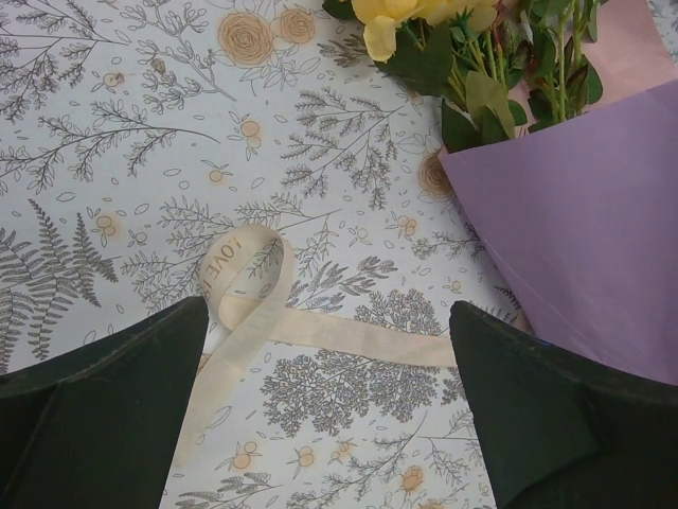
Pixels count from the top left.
How far would I have to move to get from pixel (503, 39) to the cream ribbon @ (254, 309) in a straight line? [centimeters]
=> 28.7 centimetres
Between the cream ribbon @ (254, 309) and pixel (604, 455), which is nearer the lens?
=> pixel (604, 455)
Say the depth of pixel (503, 39). [centimeters]
=> 32.9 centimetres
Which is at less depth: pixel (318, 435) or pixel (500, 433)?
=> pixel (500, 433)
Camera distance of pixel (79, 246)? [centimeters]
=> 26.5 centimetres
Depth of pixel (126, 476) from the viewer? [centimeters]
=> 9.3 centimetres
what is distance of pixel (536, 41) to the camera
[centimeters]
=> 33.7 centimetres
